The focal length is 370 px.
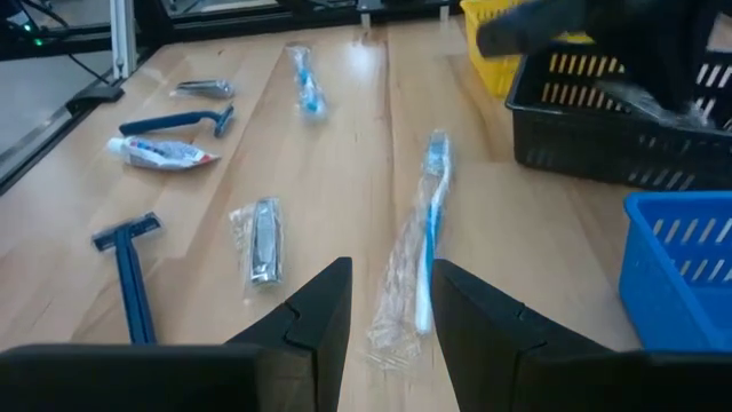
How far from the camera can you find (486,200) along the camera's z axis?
9.80 inches

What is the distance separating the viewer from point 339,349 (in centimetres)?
8.3

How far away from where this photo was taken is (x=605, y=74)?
0.289 metres

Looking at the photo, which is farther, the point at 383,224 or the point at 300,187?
the point at 300,187

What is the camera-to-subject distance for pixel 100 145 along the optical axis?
35.2cm

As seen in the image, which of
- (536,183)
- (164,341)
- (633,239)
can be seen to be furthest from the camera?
(536,183)

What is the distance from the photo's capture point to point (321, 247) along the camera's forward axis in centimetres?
23.5

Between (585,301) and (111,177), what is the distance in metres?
0.359

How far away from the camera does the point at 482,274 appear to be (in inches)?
8.24

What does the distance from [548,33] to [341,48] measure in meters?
0.329

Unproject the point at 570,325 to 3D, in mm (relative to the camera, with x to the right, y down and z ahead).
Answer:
(103, 58, 183)

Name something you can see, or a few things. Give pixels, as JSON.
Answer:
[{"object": "clear-wrapped blue toothbrush", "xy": [426, 242]}]

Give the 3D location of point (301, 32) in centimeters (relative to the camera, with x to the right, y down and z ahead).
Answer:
(-8.5, -24.6, 51.8)

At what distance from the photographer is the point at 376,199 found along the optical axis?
0.261m

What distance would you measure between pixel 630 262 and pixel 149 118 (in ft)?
1.385

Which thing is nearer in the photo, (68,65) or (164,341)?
(164,341)

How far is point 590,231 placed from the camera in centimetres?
22.2

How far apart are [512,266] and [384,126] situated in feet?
0.556
